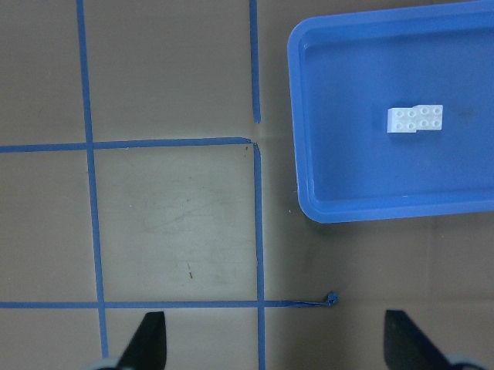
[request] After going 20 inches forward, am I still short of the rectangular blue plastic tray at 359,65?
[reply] no
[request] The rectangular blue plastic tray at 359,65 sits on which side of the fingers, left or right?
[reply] right
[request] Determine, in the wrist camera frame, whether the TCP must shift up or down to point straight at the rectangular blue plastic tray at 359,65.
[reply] up
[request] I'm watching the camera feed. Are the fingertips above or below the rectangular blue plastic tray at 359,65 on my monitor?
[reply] below
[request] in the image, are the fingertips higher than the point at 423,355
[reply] yes
